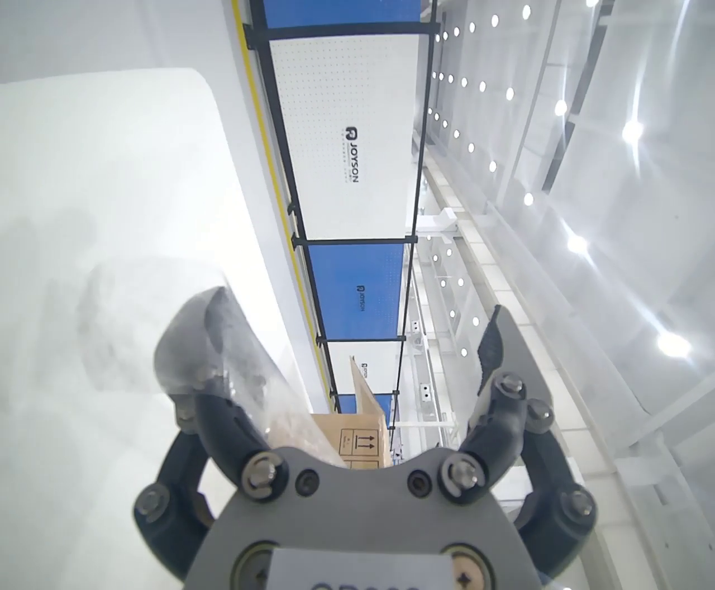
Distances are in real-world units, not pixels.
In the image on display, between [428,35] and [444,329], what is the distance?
7.659 m

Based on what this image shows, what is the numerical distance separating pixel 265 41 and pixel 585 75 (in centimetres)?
670.7

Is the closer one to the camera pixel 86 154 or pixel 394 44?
pixel 86 154

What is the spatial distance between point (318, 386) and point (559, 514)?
3.870m

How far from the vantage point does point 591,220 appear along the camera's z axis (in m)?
5.344

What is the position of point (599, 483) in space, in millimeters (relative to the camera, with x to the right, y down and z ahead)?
(4733, 3801, 4898)

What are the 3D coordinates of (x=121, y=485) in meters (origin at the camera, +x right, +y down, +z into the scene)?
(-0.146, 0.115, 0.148)

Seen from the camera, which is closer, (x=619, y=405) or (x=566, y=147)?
(x=619, y=405)

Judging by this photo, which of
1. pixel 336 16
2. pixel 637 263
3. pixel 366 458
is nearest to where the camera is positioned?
pixel 366 458

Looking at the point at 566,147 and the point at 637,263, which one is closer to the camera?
the point at 637,263

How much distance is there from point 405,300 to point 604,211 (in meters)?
5.109

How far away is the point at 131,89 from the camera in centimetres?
15.1

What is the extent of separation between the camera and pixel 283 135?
6.337ft

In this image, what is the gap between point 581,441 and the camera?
213.00 inches

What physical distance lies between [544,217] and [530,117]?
2556mm

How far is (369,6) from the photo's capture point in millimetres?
1417

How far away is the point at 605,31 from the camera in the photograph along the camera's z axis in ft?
13.865

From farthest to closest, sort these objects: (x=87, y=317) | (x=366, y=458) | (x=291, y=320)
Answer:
(x=291, y=320)
(x=366, y=458)
(x=87, y=317)

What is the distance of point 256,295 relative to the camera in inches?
13.21

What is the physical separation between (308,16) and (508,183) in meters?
7.720

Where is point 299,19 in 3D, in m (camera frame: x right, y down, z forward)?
(-0.384, -1.627, 1.472)

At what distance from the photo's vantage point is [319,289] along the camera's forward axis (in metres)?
2.944

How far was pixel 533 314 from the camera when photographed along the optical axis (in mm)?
7219
